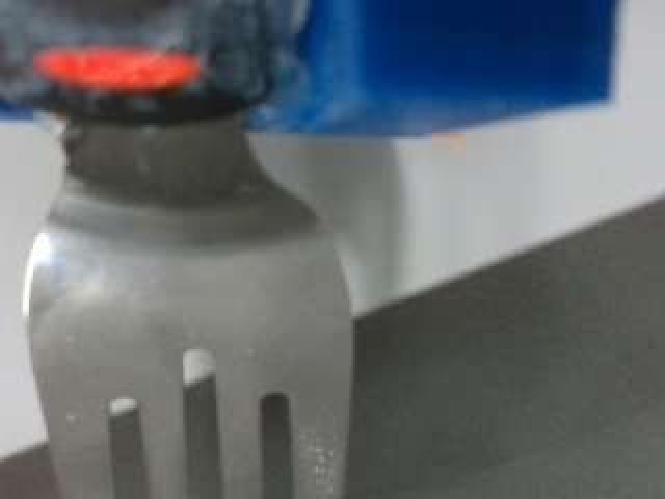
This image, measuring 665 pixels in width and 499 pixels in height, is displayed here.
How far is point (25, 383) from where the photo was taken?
138mm

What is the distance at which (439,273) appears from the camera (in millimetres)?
132

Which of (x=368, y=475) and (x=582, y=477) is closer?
(x=582, y=477)

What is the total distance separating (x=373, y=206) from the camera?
0.393ft

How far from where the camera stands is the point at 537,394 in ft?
0.926

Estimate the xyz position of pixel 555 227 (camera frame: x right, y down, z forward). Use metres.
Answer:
(0.043, -0.004, 0.127)

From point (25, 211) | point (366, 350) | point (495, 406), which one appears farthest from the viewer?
point (366, 350)

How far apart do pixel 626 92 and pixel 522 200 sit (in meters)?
0.026

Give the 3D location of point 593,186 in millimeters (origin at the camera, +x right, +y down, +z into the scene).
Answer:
(48, -12, 122)

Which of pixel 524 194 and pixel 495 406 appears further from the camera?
pixel 495 406

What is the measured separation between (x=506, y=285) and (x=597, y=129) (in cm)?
22.2

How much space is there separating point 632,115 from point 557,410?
18.9cm

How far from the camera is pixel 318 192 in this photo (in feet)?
0.384

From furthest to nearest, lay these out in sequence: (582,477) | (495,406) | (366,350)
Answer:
(366,350) > (495,406) > (582,477)

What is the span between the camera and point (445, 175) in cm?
11.7

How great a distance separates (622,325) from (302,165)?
22.5 cm

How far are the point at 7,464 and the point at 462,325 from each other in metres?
0.267

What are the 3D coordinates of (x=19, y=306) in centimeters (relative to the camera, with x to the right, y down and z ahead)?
(-6.3, 1.2, 12.5)

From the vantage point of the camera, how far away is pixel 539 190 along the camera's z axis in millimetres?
121

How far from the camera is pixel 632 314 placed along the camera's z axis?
0.949 ft

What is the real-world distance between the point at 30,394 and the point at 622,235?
0.918ft

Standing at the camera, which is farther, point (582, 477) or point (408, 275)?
point (582, 477)

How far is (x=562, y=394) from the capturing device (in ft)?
0.909
